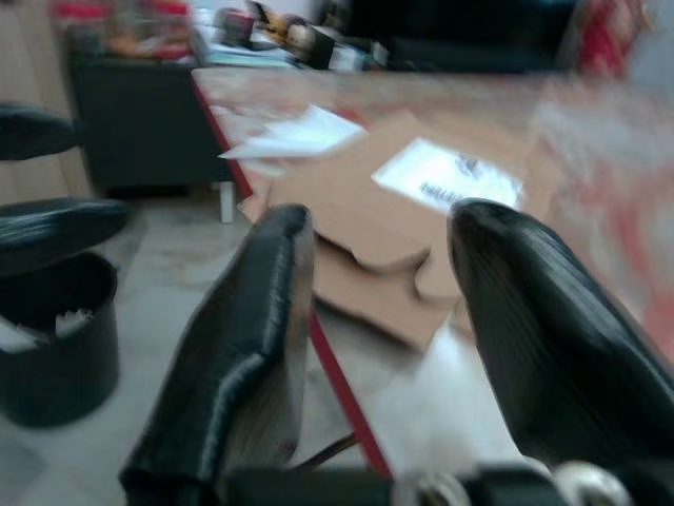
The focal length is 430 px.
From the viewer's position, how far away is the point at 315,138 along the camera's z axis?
381mm

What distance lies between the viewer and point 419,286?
0.206 meters

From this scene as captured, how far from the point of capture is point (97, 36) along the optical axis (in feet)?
3.281

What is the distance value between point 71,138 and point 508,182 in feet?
0.904

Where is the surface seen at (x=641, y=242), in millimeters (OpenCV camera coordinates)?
(206, -4, 287)

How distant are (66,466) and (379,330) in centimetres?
90.7

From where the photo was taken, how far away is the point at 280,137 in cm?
38.0

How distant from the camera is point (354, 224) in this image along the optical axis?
24.0 cm

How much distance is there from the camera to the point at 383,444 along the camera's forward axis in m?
0.150

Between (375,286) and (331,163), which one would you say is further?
(331,163)

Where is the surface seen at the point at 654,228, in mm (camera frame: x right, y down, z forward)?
(229, -14, 306)

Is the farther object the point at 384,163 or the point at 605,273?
the point at 384,163

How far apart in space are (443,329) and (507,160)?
0.210 meters

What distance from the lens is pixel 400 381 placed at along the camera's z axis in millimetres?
173

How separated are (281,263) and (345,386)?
118 millimetres

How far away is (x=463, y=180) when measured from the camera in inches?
12.01

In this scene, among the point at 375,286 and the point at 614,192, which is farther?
the point at 614,192
